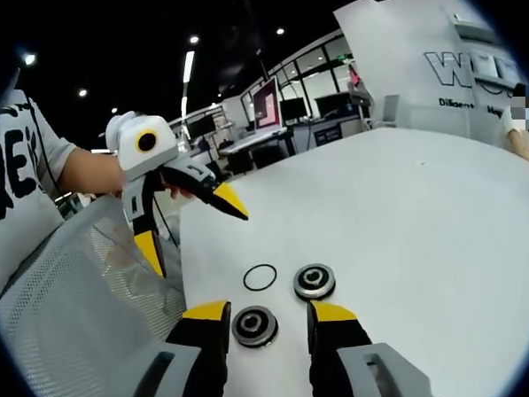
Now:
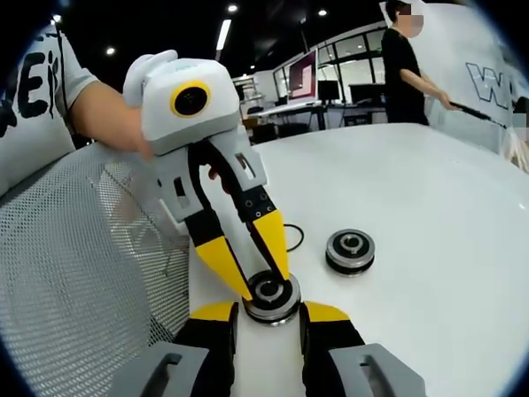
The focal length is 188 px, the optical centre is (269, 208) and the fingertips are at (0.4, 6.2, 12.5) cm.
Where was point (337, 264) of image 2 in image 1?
[303, 296]
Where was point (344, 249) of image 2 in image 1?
[307, 283]
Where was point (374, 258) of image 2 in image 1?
[335, 284]
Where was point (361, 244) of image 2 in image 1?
[321, 276]
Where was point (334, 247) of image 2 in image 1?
[299, 283]
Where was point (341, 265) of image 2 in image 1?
[307, 296]
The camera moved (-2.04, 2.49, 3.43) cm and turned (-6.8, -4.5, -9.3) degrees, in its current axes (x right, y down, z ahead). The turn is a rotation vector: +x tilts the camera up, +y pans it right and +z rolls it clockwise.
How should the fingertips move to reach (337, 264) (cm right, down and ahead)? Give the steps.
Match in image 1: (303, 296)
Lens distortion: too large to triangulate
Depth ~ 13.6 cm
Right of the camera ~ 5.3 cm
Down from the camera ~ 4.4 cm
Offset = (right, down, depth) - fingertips = (5.3, 4.4, 13.6) - (0.4, 6.2, 12.5) = (4.9, -1.8, 1.1) cm
Would closing now pinch that exact spot? no
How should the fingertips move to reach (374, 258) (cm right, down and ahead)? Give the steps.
Match in image 1: (335, 284)
Lens distortion: too large to triangulate
Depth ~ 13.2 cm
Right of the camera ~ 8.5 cm
Down from the camera ~ 4.0 cm
Offset = (right, down, depth) - fingertips = (8.5, 4.0, 13.2) - (0.4, 6.2, 12.5) = (8.1, -2.2, 0.7) cm
Would closing now pinch that exact spot? no
